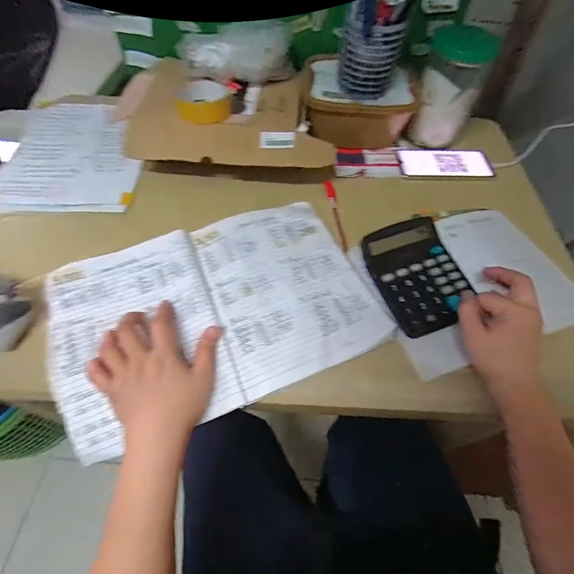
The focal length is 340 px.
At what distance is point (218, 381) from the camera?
14.88 inches

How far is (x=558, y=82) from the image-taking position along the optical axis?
1.062 m

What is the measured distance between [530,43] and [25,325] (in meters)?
1.646

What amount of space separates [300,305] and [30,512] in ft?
3.113

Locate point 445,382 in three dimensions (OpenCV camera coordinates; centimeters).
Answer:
(18.0, 10.8, 38.9)

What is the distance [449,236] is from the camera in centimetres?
49.9

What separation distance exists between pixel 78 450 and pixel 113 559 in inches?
4.60

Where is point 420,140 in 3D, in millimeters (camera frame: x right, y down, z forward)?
(238, -261, 613)

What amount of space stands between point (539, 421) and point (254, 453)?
1.201 feet

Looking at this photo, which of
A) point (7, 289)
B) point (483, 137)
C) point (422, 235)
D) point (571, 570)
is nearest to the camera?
point (571, 570)

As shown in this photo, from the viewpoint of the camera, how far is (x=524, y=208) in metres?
0.562

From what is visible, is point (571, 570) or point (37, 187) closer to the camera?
point (571, 570)

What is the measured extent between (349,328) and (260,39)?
45.3 cm

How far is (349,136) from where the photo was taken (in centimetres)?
59.2

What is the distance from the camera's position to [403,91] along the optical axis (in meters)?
0.553

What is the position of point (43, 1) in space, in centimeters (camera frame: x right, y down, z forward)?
(-82.1, -96.4, 116.1)

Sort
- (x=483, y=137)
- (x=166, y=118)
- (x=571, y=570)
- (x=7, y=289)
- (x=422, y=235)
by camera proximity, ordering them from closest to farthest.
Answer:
(x=571, y=570) < (x=7, y=289) < (x=422, y=235) < (x=166, y=118) < (x=483, y=137)

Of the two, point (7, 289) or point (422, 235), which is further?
point (422, 235)

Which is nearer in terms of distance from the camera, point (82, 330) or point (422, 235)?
point (82, 330)

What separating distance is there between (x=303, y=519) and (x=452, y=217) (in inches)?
19.09

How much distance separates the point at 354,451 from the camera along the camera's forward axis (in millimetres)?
608

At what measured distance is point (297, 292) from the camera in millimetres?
427

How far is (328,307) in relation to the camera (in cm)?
42.0
